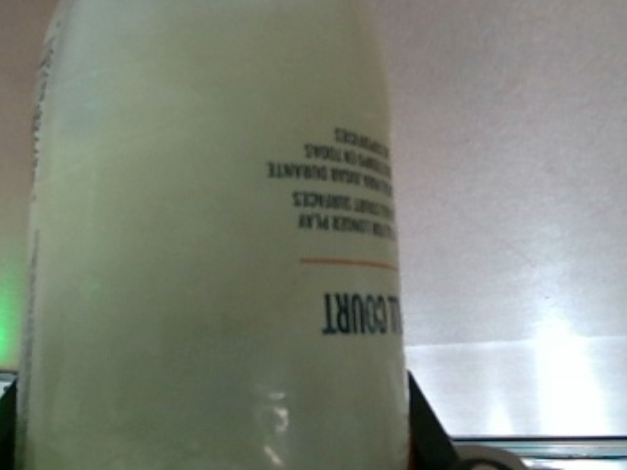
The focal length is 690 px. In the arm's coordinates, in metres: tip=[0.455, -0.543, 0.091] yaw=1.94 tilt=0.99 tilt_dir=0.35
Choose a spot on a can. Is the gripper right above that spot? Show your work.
Can: at (213, 254)
Going straight down, the gripper lands at: (230, 63)
Error right in the image ≈ 0.004 m
Error up in the image ≈ 0.074 m (as if seen from straight overhead; perspective puts the point's pixel below the landing spot)
Image right, in the arm's axes = (cos(yaw), sin(yaw)) = (cos(1.94), sin(1.94)) = (-0.361, 0.933)
Image up, in the arm's axes = (-sin(yaw), cos(yaw)) = (-0.933, -0.361)
Move = error right · image right + error up · image up = 0.004 · (-0.361, 0.933) + 0.074 · (-0.933, -0.361) = (-0.070, -0.023) m
Goal = tip + move = (0.455, -0.543) + (-0.070, -0.023) = (0.385, -0.566) m
Distance to move = √((-0.070)² + (-0.023)²) = 0.074 m
Lined up (within 0.02 m)? 0.074 ≥ 0.02, so no
